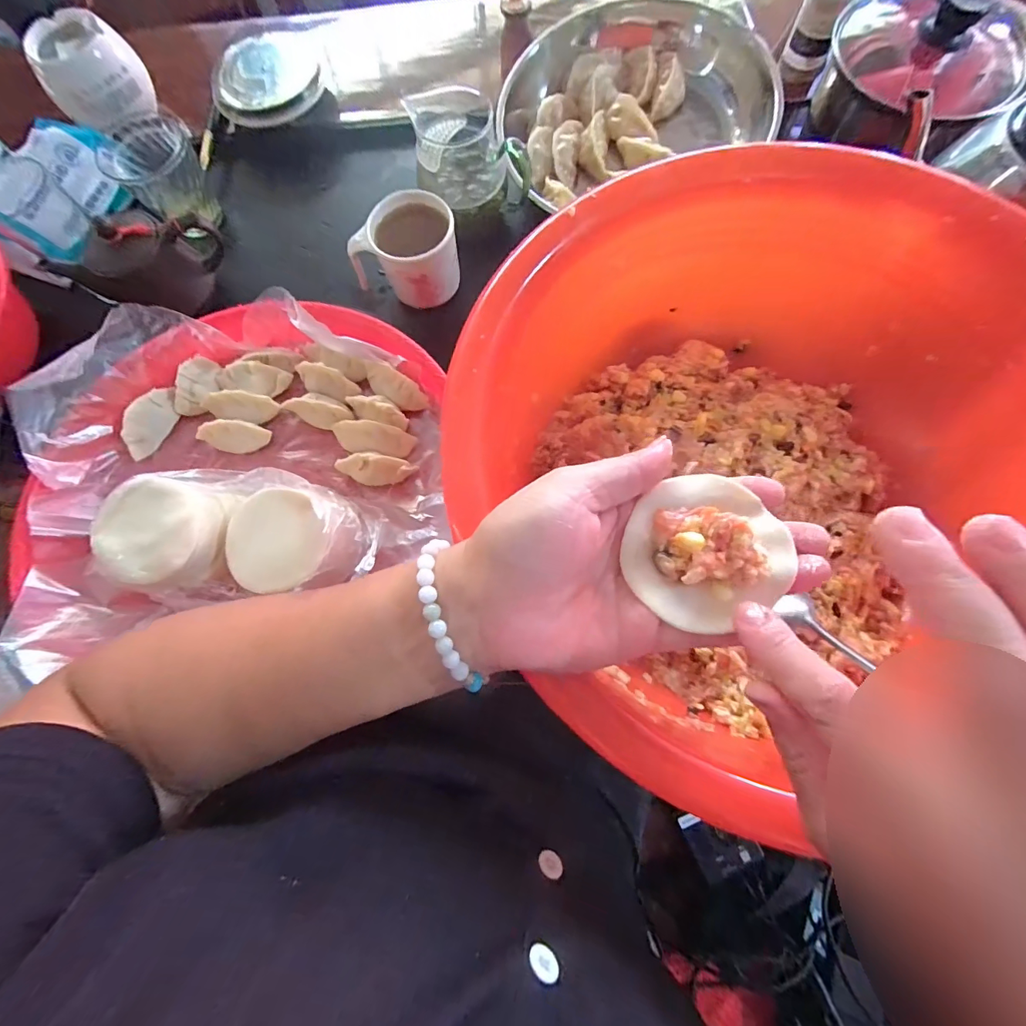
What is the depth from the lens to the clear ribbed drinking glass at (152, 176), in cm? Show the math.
Edges: (163, 111), (212, 227)
Real span parallel to the image plane ≈ 13.1 cm
Apparent span = √((212 − 163)² + (227 − 111)²) = 126 px
Focal length ≈ 450 px
Depth = focal length × real span ÷ apparent span = 450 × 13.1 ÷ 126 = 46.8 cm
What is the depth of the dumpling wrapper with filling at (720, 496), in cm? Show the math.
Edges: (619, 554), (797, 554)
Real span parallel to the image plane ≈ 7.9 cm
Apparent span = 797 − 619 = 178 px
Depth = focal length × real span ÷ apparent span = 450 × 7.9 ÷ 178 = 20.0 cm
